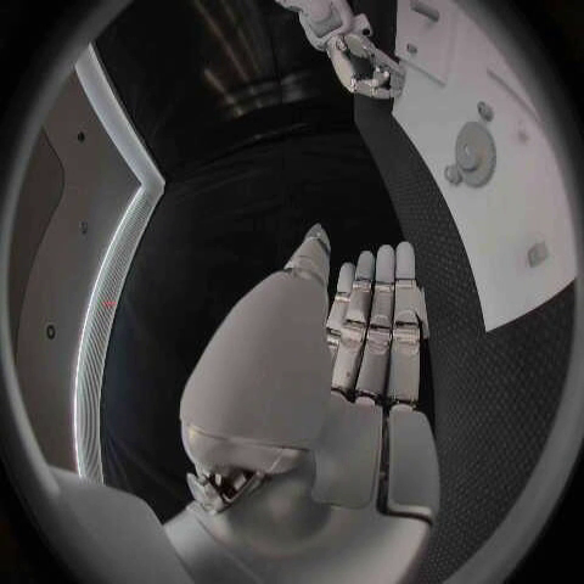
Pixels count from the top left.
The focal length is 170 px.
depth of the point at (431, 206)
Approx. 20.3 centimetres
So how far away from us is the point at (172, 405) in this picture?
Approx. 63.9 centimetres
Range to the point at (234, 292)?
Approx. 78.6 centimetres
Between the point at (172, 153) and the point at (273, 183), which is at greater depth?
The point at (172, 153)
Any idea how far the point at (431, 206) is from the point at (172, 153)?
Approx. 210.3 centimetres
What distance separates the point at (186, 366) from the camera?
Approx. 70.0 centimetres
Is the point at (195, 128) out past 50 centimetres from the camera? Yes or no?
Yes
